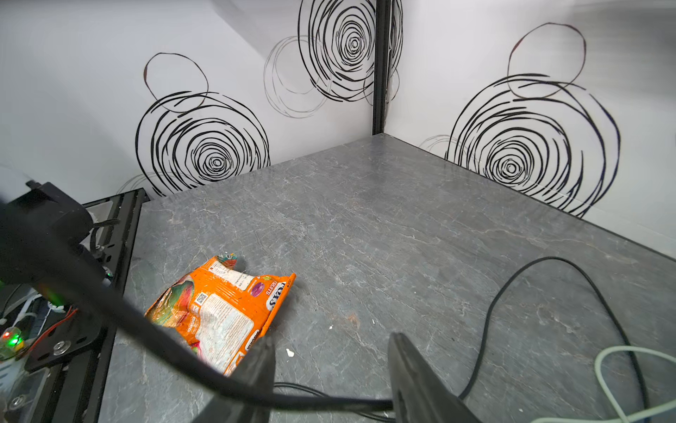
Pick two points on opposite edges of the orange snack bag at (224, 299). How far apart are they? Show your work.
Actual span: about 12.2 cm
Edges: (190, 273), (266, 330)
Span in the image = sqrt((266 - 190)^2 + (330 - 273)^2) = 95 px
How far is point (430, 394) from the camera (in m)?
0.06
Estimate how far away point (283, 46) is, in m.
0.61
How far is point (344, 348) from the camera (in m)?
0.27
